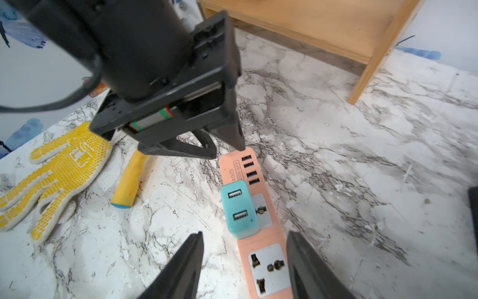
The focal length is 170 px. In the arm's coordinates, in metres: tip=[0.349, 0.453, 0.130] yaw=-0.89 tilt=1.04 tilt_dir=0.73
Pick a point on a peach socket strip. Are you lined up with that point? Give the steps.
Peach socket strip: at (266, 261)
Going straight down, the gripper lands at: (248, 252)
Offset right in the image ≈ 0.018 m
Offset up in the image ≈ -0.007 m
Image right, in the arm's axes = (cos(yaw), sin(yaw)) = (cos(-0.89), sin(-0.89)) = (0.629, -0.777)
Image up, in the arm's axes = (-sin(yaw), cos(yaw)) = (0.777, 0.629)
Move = offset right × image right + offset up × image up = 0.018 × (0.629, -0.777) + (-0.007) × (0.777, 0.629) = (0.006, -0.018) m
Goal = tip + move = (0.349, 0.453) + (0.006, -0.018) = (0.355, 0.435) m
Distance to move = √(0.006² + (-0.018)²) = 0.019 m
Lined up (within 0.02 m)? 0.019 < 0.02, so yes
